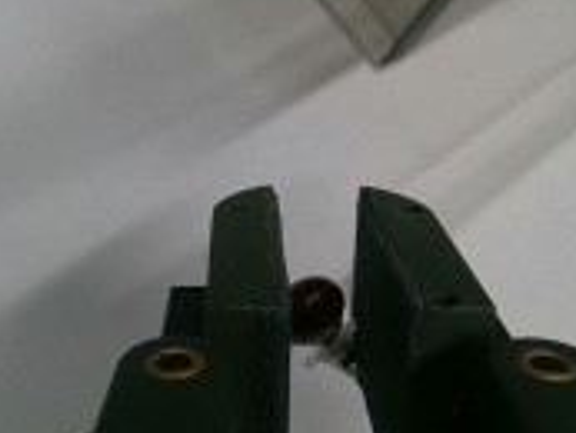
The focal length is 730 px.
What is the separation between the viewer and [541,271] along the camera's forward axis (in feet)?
0.514

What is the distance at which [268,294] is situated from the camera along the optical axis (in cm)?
7.8

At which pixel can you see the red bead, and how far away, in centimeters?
(314,304), 9.5 centimeters

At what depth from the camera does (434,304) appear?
0.076 metres

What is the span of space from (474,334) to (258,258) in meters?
0.026

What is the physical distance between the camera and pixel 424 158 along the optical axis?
0.160m

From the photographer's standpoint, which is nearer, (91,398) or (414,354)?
(414,354)

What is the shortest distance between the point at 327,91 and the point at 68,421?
8.7 centimetres

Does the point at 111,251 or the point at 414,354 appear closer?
the point at 414,354

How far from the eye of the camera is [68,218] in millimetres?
132

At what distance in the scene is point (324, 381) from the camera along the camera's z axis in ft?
0.423

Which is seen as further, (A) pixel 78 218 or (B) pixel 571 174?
(B) pixel 571 174

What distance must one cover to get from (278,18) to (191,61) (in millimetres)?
24

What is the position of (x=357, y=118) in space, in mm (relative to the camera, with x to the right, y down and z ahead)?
(15, -22, 159)

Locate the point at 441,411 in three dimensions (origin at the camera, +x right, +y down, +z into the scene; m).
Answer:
(0.016, 0.021, 0.078)

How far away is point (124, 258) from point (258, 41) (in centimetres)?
5.9

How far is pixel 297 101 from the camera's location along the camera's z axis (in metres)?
0.156

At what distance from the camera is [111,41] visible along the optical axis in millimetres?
149
